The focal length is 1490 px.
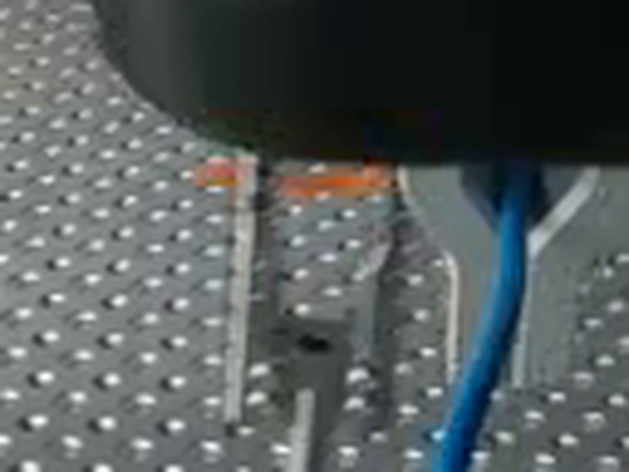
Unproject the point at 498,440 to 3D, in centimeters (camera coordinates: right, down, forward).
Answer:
(5.7, 6.3, 45.4)

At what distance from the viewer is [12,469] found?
1.397 ft

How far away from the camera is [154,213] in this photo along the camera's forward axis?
0.54 metres

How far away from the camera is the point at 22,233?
520mm

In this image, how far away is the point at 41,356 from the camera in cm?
46.6

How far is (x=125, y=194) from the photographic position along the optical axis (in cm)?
54.6

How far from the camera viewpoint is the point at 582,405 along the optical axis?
0.47 metres

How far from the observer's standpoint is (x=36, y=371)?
0.46 metres

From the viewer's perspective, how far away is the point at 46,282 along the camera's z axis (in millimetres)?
498

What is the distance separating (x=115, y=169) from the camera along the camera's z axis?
1.837ft
